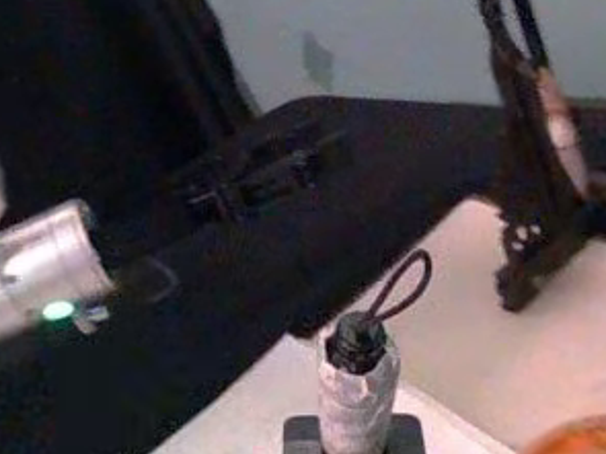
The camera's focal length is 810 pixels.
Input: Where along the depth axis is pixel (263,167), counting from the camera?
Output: approximately 42.3 cm
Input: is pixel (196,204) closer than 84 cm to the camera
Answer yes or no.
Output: yes
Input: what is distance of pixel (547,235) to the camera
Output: approximately 46.6 cm
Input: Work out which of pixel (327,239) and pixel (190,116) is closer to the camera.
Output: pixel (327,239)
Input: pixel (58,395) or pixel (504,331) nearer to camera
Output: pixel (504,331)
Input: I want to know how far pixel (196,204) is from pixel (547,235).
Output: approximately 20.1 cm
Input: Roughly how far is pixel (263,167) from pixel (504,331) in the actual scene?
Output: approximately 16.3 cm
